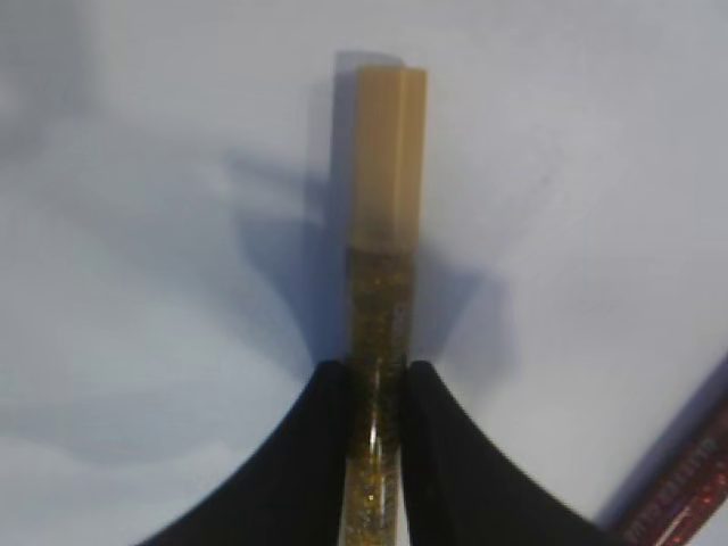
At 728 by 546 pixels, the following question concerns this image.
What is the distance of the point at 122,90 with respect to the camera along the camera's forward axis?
0.097 m

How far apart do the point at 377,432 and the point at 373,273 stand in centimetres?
3.2

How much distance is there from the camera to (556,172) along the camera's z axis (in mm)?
111

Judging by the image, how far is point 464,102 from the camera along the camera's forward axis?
0.104m

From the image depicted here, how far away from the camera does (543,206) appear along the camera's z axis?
113 millimetres

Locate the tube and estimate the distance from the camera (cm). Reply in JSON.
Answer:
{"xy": [386, 226], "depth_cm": 10.3}

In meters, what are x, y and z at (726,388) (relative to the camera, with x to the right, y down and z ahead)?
(0.086, 0.032, 0.135)

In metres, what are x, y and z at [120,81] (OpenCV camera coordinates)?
(-0.042, -0.030, 0.097)

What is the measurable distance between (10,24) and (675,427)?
16.3 cm

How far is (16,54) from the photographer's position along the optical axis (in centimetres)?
9.4

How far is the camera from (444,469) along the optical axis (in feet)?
0.257

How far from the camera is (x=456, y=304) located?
4.69 inches

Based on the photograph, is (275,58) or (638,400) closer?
(275,58)

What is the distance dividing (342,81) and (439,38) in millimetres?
19

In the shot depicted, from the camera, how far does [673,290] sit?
124 mm

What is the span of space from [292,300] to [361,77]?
0.046 m

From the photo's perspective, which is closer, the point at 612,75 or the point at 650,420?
the point at 612,75

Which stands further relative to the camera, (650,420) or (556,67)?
(650,420)
